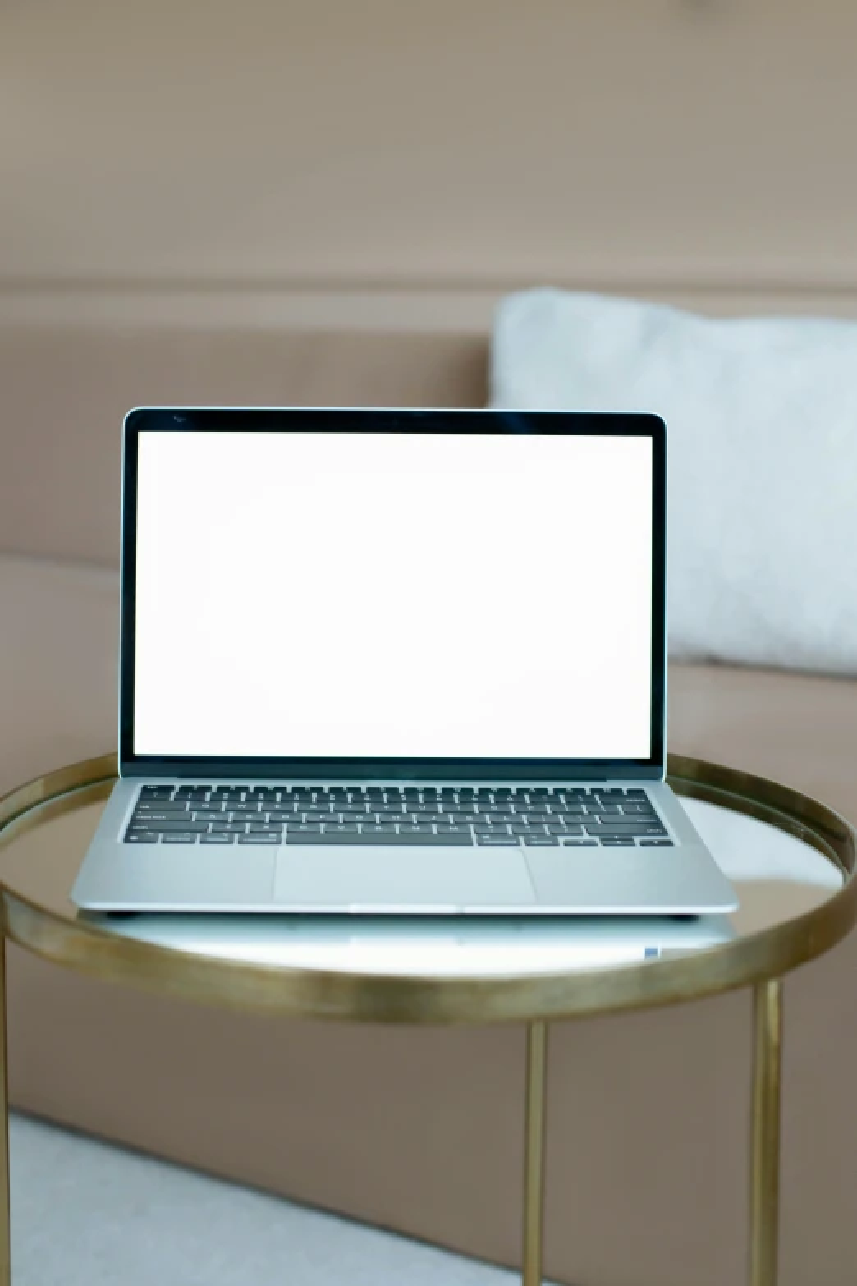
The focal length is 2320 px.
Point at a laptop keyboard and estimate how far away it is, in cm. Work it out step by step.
Location: (396, 815)
Endpoints: (135, 810), (662, 825)
Size in the image = √((662 − 135)² + (825 − 810)²) = 527 px
Actual size ≈ 27.3 cm
Depth = focal length × actual size / size in the image = 2320 × 27.3 / 527 = 120.2 cm
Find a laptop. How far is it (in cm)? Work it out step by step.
Location: (393, 669)
Endpoints: (122, 644), (664, 688)
Size in the image = √((664 − 122)² + (688 − 644)²) = 544 px
Actual size ≈ 29.9 cm
Depth = focal length × actual size / size in the image = 2320 × 29.9 / 544 = 127.5 cm
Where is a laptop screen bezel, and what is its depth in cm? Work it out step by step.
Location: (391, 427)
Endpoints: (125, 580), (662, 590)
Size in the image = √((662 − 125)² + (590 − 580)²) = 537 px
Actual size ≈ 29.7 cm
Depth = focal length × actual size / size in the image = 2320 × 29.7 / 537 = 128.3 cm
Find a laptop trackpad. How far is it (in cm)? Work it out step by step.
Location: (403, 877)
Endpoints: (274, 877), (531, 881)
Size in the image = √((531 − 274)² + (881 − 877)²) = 257 px
Actual size ≈ 12.4 cm
Depth = focal length × actual size / size in the image = 2320 × 12.4 / 257 = 111.9 cm
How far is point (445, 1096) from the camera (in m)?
1.495
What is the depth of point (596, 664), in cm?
127.2
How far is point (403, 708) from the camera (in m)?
1.279
